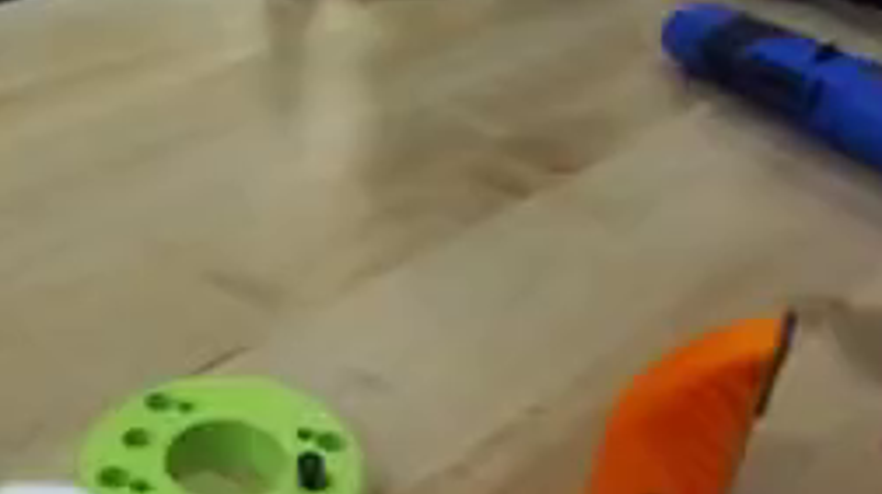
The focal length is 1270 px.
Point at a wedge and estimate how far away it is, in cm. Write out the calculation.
Position in the image: (684, 436)
Opposite edges: (619, 396), (745, 447)
Size in the image = sqrt((745 - 619)^2 + (447 - 396)^2) = 136 px
Physical size ≈ 3.9 cm
Distance = focal length * physical size / size in the image = 1270 * 3.9 / 136 = 36.4 cm
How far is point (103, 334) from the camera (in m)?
0.474
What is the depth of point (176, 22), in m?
0.706
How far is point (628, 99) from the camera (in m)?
0.670
